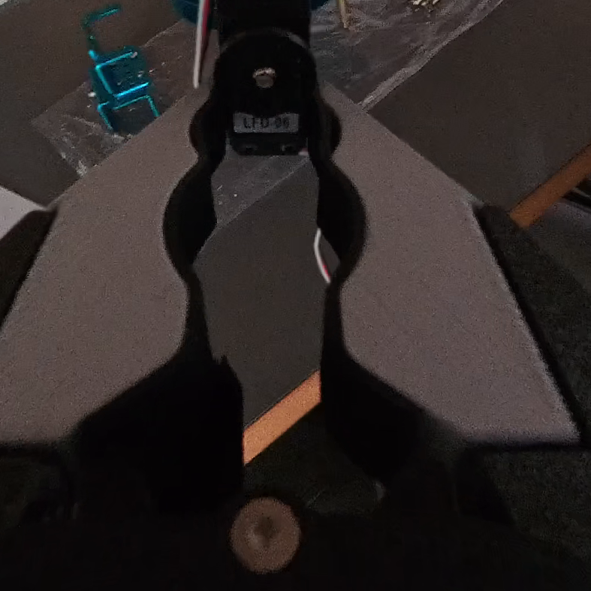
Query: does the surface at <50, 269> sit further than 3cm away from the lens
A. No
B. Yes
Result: B
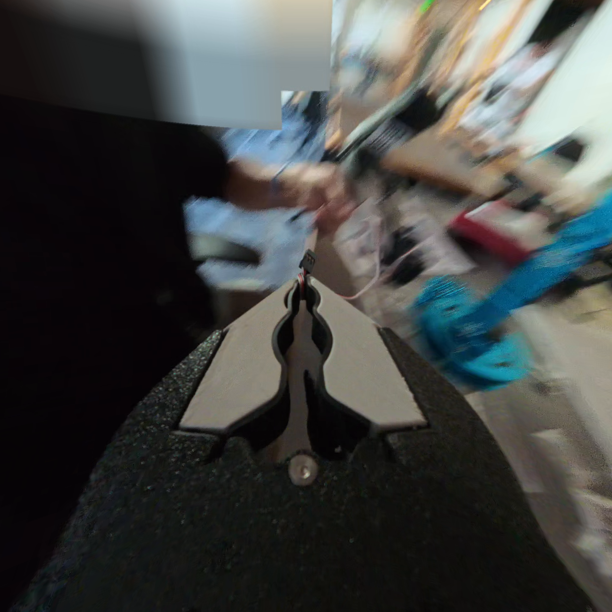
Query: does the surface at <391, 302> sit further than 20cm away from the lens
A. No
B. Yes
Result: B
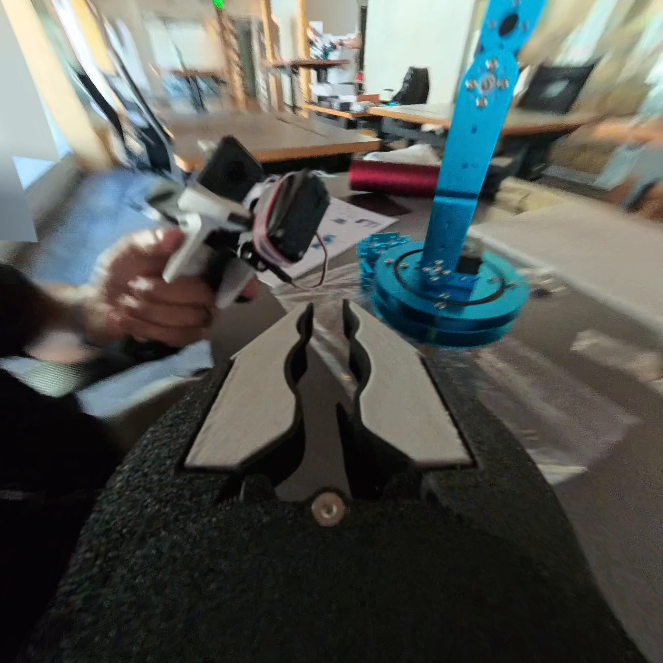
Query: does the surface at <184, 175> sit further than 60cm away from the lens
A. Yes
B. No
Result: A
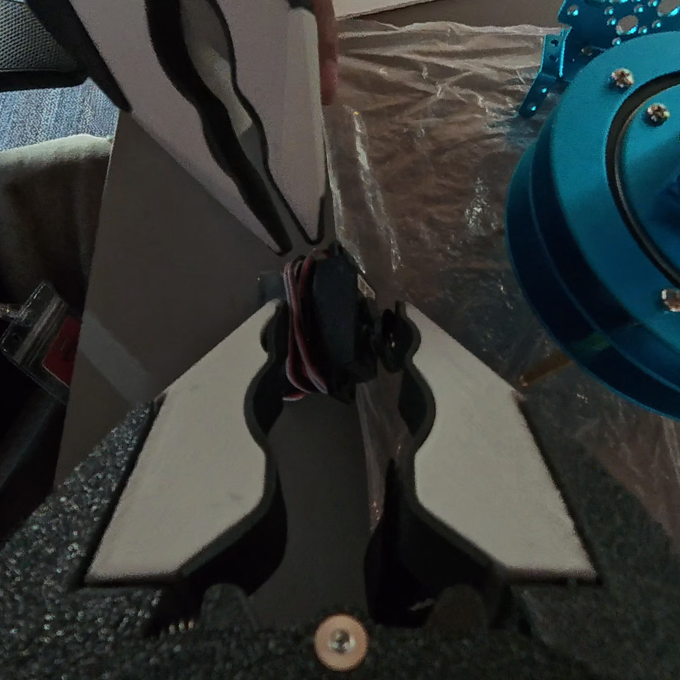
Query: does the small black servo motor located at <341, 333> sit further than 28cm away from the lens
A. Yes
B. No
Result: B
